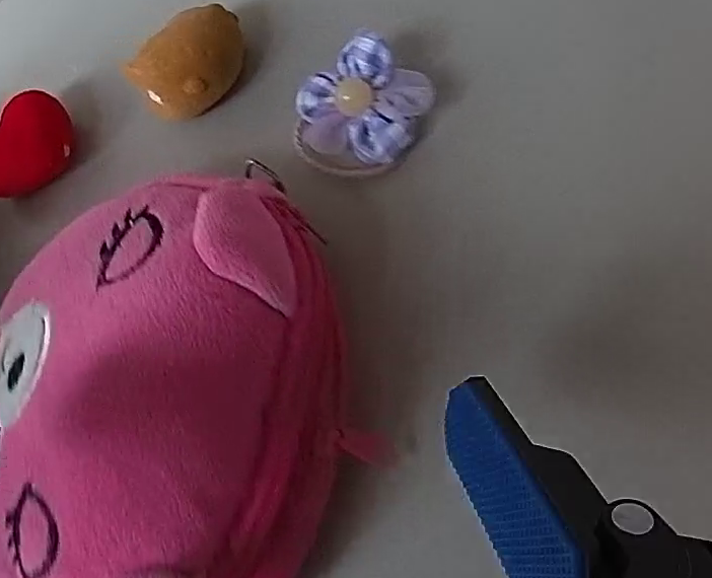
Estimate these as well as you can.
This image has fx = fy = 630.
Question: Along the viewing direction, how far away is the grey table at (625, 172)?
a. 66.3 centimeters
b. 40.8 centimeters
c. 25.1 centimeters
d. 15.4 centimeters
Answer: d. 15.4 centimeters

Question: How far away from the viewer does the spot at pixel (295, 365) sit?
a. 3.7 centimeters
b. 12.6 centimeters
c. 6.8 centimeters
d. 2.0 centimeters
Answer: b. 12.6 centimeters

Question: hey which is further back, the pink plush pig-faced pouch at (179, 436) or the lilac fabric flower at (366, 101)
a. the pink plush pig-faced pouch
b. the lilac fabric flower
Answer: b. the lilac fabric flower

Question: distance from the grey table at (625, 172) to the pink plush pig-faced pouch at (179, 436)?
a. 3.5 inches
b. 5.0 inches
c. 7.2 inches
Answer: b. 5.0 inches

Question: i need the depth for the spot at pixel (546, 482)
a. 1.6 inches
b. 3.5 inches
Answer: b. 3.5 inches

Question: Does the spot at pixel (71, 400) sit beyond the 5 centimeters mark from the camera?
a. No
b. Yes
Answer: b. Yes

